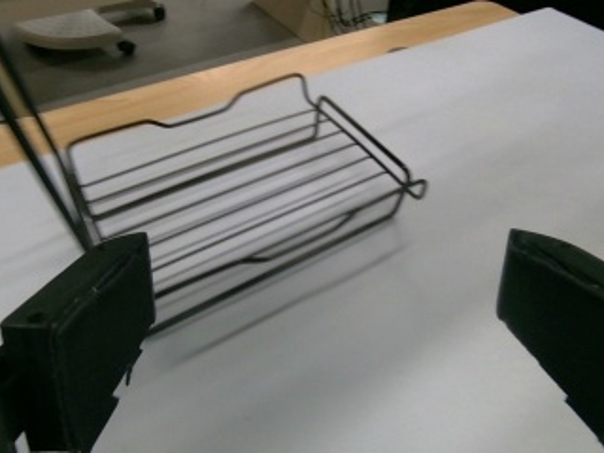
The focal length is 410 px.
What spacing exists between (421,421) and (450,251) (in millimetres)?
121

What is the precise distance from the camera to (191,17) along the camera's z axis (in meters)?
1.82

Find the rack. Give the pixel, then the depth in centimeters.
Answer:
(240, 199), 31.0 centimeters

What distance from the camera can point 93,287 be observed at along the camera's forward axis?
6.8 centimetres

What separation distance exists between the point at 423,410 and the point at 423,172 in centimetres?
19.3

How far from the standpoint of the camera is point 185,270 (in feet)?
0.86

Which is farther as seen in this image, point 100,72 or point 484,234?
point 100,72

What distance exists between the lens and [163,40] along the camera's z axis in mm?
1671

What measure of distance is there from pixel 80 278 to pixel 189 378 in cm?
16.6

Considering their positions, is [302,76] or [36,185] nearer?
[36,185]

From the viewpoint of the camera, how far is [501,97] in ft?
1.42

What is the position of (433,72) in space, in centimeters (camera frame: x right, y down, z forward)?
(14.4, -17.0, 45.7)

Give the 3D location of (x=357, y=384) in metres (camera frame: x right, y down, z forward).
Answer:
(0.030, 0.086, 0.225)

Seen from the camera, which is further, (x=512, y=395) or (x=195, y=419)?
(x=512, y=395)

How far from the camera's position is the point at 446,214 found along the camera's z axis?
0.32 metres

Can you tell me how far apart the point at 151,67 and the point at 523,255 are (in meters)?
1.69

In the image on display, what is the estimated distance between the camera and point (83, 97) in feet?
4.50

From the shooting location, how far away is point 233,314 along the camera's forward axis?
0.25m
